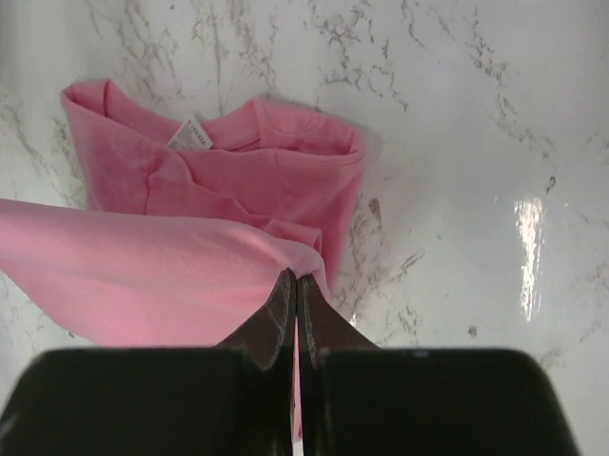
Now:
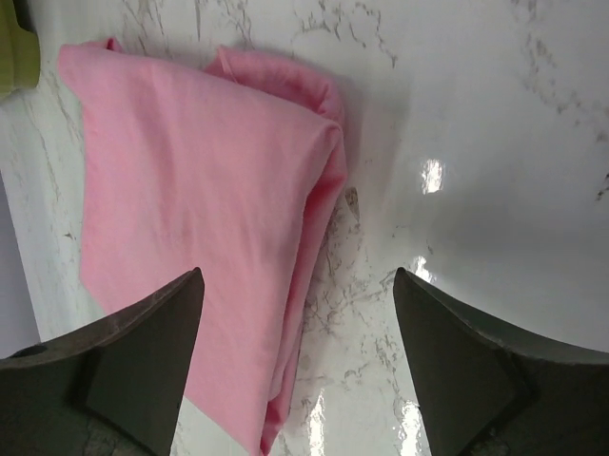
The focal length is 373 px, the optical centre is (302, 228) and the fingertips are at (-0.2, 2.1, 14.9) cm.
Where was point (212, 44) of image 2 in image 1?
[233, 88]
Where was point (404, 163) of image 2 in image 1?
[416, 179]
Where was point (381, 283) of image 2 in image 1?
[401, 268]
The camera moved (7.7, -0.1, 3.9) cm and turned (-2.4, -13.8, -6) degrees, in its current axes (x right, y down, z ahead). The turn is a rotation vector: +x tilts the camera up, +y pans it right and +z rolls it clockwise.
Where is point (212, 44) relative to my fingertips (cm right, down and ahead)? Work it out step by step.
Same point in image 1: (233, 88)
Lens distortion: small
With the camera's turn undone = (233, 88) rotated by (2.4, 13.8, 6) degrees = (339, 70)
Parallax in x = 339 - 212 = 127 px
Pixels from centre = 339 - 302 = 37 px
Depth = (focal length × move right - pixels from centre × move ahead) / parallax = (373 × 7.7 - 37 × 3.9) / 127 = (2872.1 - 144.3) / 127 = 2727.8 / 127 = 21.5 cm
Right of the camera = (x - centre x) × depth / focal length = (212 - 302) × 21.5 / 373 = -5.2 cm
Down from the camera = (y - centre y) × depth / focal length = (44 - 228) × 21.5 / 373 = -10.6 cm
From the fingertips = (right, down, depth) - fingertips = (-5.2, -10.6, 21.5) - (-0.2, 2.1, 14.9) = (-5.0, -12.7, 6.6) cm
Between the fingers? no
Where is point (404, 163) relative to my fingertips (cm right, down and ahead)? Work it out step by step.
Same point in image 1: (416, 179)
Lens distortion: small
With the camera's turn undone = (416, 179) rotated by (2.4, 13.8, 6) degrees = (532, 175)
Parallax in x = 532 - 404 = 128 px
Pixels from centre = 532 - 302 = 230 px
Depth = (focal length × move right - pixels from centre × move ahead) / parallax = (373 × 7.7 - 230 × 3.9) / 128 = (2872.1 - 897) / 128 = 1975.1 / 128 = 15.4 cm
Right of the camera = (x - centre x) × depth / focal length = (404 - 302) × 15.4 / 373 = 4.2 cm
Down from the camera = (y - centre y) × depth / focal length = (163 - 228) × 15.4 / 373 = -2.7 cm
From the fingertips = (right, down, depth) - fingertips = (4.2, -2.7, 15.4) - (-0.2, 2.1, 14.9) = (4.4, -4.8, 0.5) cm
Between the fingers? no
